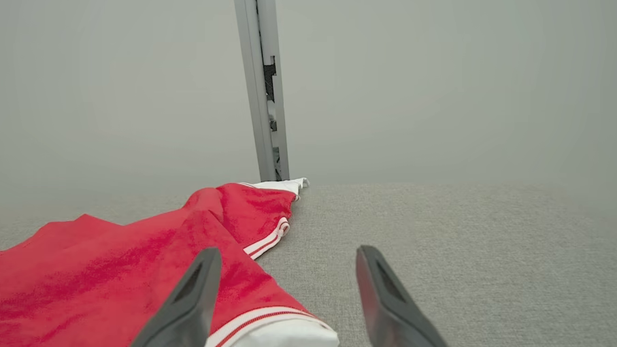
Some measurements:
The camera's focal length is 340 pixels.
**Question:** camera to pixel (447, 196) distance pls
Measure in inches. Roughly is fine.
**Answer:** 16 in

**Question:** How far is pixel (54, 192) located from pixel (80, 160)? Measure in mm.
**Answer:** 118 mm

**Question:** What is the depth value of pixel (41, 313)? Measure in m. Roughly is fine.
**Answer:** 0.23 m

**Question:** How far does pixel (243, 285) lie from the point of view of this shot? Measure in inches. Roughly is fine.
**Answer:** 9 in

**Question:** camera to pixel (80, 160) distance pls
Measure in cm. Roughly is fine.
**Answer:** 72 cm

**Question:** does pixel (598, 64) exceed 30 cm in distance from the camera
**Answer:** yes

